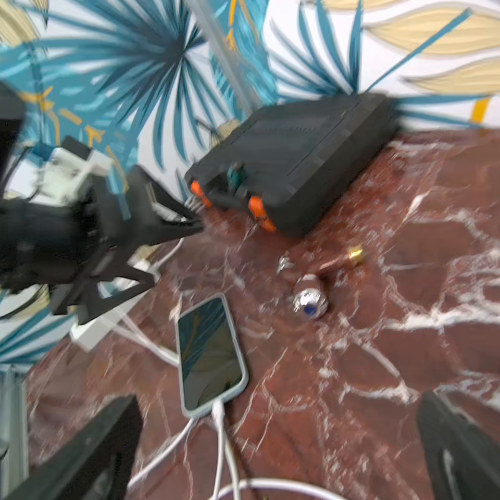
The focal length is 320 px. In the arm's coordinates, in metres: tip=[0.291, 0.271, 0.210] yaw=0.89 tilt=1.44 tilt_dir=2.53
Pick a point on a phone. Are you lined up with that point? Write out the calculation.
Phone: at (211, 352)
Going straight down, the gripper lands: below the picture
Gap right in the picture: about -0.183 m
Gap up in the picture: about 0.199 m
Picture right, in the arm's axes = (cos(yaw), sin(yaw)) = (cos(0.89), sin(0.89)) = (0.629, 0.777)
Picture up, in the arm's axes = (-sin(yaw), cos(yaw)) = (-0.777, 0.629)
Move = gap right * picture right + gap up * picture up = -0.183 * (0.629, 0.777) + 0.199 * (-0.777, 0.629) = (-0.270, -0.017) m
Goal = tip + move = (0.291, 0.271) + (-0.270, -0.017) = (0.021, 0.254) m
Distance to move = sqrt((-0.270)^2 + (-0.017)^2) = 0.271 m
Lined up (within 0.02 m)? 0.271 >= 0.02, so no
